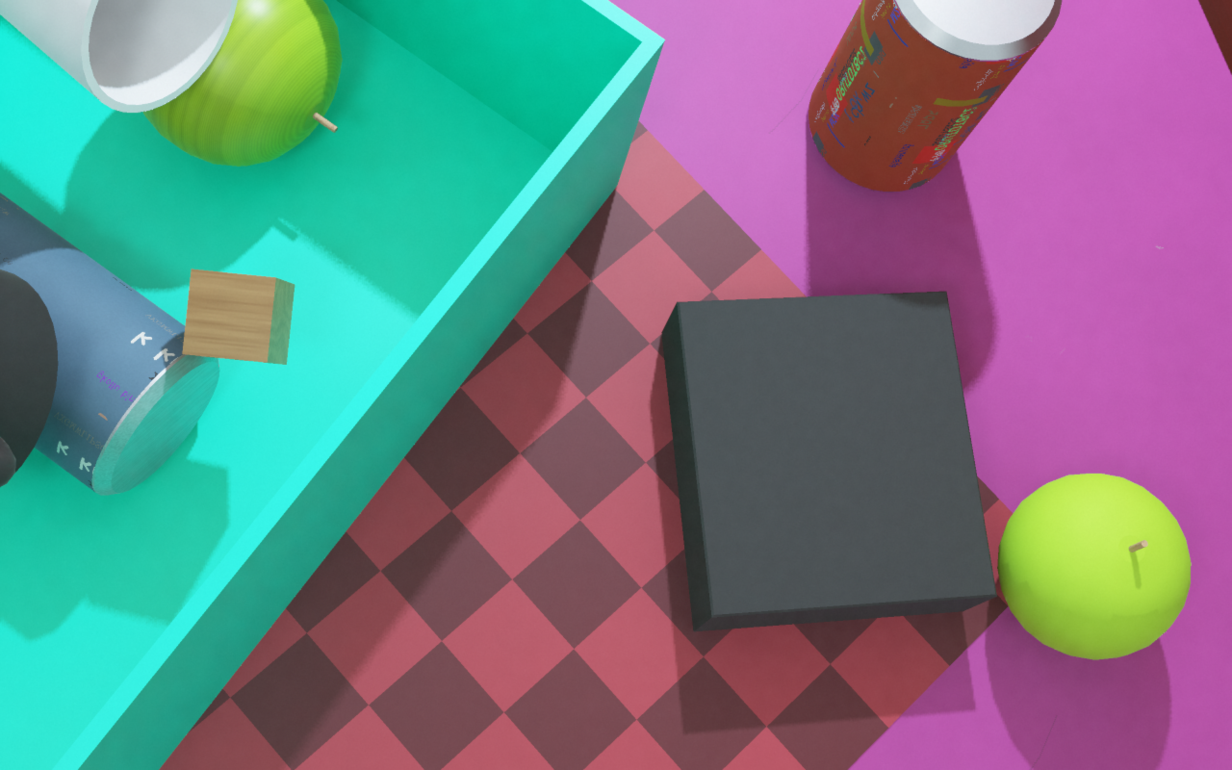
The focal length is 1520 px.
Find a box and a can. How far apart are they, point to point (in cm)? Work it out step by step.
Box: at (823, 460), depth ≈ 57.7 cm
Can: at (918, 83), depth ≈ 56.9 cm
Gap in the image plane ≈ 14.6 cm
Depth gap = 57.7 − 56.9 = 0.8 cm
Total distance = √(gap in the image plane² + depth gap²) = √(14.6² + 0.8²) = 14.6 cm
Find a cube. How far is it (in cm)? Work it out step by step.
Location: (239, 317)
Edges: (186, 311), (291, 322)
Apparent size = √((291 − 186)² + (322 − 311)²) = 106 px
Real size ≈ 3.6 cm
Depth = focal length × real size ÷ apparent size = 1520 × 3.6 ÷ 106 = 51.6 cm
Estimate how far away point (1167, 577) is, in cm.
55.6
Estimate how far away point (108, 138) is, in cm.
61.3
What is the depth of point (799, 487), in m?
0.572
